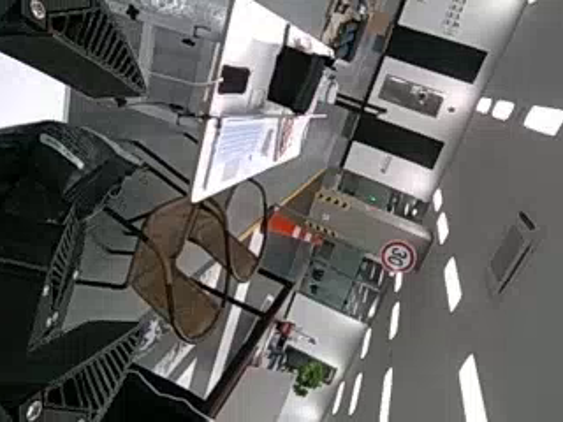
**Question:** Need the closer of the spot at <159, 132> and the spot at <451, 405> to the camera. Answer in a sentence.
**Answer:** It's the spot at <159, 132>.

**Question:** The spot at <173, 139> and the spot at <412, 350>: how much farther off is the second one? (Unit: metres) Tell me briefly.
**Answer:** 3.51 m, approximately.

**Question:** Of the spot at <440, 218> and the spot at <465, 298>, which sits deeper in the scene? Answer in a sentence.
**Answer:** The spot at <440, 218> lies farther out.

